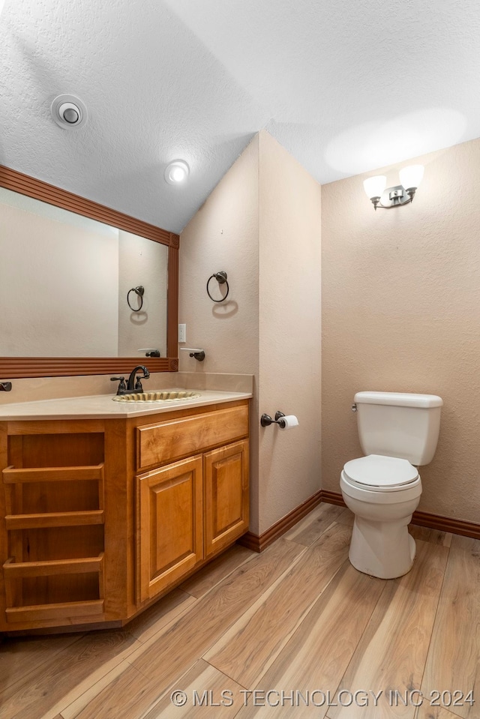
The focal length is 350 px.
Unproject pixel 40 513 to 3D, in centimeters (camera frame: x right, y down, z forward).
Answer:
(-70, 54, 122)

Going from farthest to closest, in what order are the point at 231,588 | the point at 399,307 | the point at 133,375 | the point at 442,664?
the point at 399,307, the point at 133,375, the point at 231,588, the point at 442,664

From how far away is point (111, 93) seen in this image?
4.82 ft

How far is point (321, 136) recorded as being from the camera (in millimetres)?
1934

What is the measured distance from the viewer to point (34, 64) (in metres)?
1.29

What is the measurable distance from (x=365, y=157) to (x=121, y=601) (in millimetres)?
2568

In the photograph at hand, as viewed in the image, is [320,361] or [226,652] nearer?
[226,652]

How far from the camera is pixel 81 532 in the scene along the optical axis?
125 cm

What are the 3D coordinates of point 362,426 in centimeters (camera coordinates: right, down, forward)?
(73, 40, 205)

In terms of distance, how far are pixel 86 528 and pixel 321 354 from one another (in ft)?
5.79

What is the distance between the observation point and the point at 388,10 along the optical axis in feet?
4.33

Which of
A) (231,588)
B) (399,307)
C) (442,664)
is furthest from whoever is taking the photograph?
(399,307)

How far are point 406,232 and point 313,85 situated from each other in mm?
981

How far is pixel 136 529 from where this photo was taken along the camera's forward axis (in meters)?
1.26

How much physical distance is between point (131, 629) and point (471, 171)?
9.05ft

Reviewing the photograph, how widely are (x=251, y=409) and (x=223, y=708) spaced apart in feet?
3.69

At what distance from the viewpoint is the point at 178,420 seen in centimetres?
143

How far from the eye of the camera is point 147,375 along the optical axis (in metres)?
1.83

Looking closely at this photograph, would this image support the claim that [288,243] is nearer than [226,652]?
No

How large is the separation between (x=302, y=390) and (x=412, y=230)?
3.86 feet

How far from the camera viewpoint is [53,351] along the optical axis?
1.66m

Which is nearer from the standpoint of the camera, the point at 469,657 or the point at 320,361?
the point at 469,657

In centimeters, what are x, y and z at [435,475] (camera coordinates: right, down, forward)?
(115, 69, 204)
